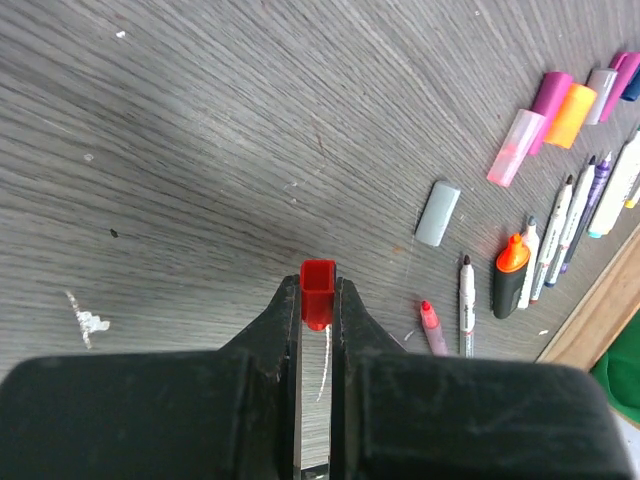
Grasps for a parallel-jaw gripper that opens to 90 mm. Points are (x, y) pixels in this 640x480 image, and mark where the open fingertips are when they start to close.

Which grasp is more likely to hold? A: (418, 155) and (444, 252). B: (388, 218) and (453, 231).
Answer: B

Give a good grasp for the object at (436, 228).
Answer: [[410, 273], [461, 135]]

